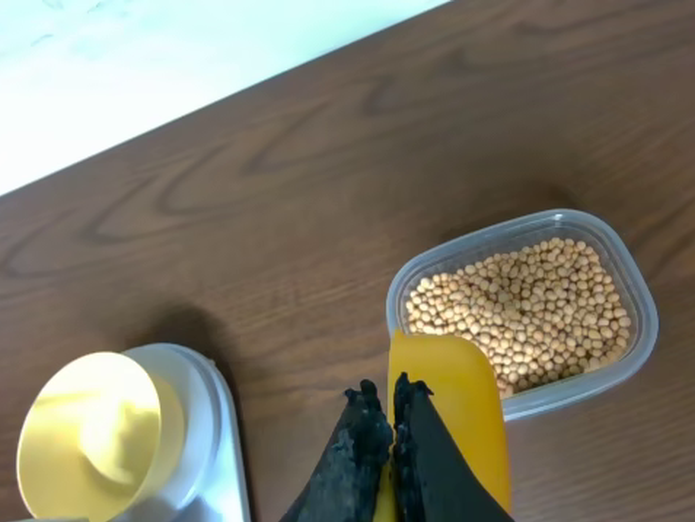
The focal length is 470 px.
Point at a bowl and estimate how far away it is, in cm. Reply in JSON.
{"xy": [99, 443], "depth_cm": 37.3}
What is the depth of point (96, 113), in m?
0.498
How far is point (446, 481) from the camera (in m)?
0.062
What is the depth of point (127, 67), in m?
0.462
